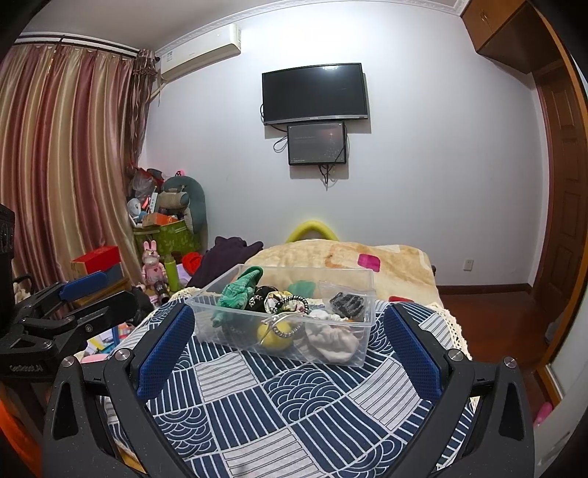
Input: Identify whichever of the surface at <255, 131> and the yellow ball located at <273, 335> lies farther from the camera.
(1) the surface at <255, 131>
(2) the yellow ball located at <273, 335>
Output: 1
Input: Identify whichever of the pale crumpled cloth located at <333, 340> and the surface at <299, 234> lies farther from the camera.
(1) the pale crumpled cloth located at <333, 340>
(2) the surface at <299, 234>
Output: 2
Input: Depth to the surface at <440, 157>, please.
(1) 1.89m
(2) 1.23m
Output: 2
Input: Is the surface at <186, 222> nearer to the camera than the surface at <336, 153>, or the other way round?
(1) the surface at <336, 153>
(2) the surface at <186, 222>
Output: 1
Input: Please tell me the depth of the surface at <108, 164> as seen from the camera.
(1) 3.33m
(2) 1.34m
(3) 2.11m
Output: 2
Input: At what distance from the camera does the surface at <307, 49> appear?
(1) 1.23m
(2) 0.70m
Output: 1
